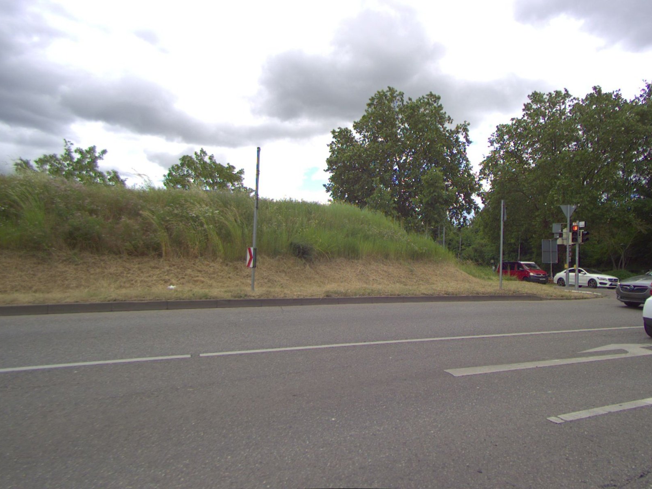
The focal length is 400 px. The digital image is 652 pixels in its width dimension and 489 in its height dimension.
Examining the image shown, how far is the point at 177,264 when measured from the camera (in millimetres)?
11763

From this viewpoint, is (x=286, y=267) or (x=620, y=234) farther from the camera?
(x=620, y=234)

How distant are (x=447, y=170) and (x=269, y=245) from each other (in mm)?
29464

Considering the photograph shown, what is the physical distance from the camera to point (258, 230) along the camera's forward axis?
46.4 ft

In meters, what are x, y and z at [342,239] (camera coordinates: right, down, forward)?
(0.63, -0.17, 15.23)

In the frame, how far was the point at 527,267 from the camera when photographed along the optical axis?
1278 inches

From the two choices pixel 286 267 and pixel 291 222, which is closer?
pixel 286 267

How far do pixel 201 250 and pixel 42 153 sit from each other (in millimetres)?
23889

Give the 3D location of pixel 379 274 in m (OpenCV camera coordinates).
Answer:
(1.98, 1.07, 14.62)

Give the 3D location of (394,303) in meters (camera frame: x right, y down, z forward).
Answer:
(1.78, 1.46, 10.24)

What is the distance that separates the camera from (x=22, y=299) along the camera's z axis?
7668mm

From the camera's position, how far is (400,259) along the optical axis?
1611cm

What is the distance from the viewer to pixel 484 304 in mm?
10372

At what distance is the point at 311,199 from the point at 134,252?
8.14 meters

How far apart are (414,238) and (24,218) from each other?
529 inches

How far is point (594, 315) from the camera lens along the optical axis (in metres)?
8.91

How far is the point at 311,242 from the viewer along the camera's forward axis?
14.2 meters

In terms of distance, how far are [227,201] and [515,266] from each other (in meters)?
27.7

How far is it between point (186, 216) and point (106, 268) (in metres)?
3.19

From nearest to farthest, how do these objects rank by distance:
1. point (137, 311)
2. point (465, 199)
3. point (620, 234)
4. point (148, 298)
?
point (137, 311) < point (148, 298) < point (465, 199) < point (620, 234)

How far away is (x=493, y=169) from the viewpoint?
4086 centimetres

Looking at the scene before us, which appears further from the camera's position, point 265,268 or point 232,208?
point 232,208

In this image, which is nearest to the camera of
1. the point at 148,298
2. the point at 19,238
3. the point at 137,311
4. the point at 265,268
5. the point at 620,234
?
the point at 137,311
